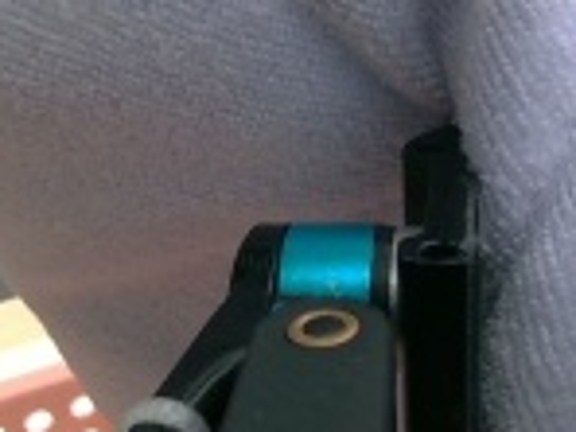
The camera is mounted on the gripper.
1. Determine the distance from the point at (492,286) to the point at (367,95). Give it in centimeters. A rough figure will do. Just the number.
3
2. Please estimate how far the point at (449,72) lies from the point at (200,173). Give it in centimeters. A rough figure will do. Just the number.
3
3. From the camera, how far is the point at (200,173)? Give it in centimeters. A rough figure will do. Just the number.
10
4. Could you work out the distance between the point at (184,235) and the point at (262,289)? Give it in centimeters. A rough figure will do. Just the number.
3
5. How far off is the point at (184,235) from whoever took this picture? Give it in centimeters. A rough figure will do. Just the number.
11
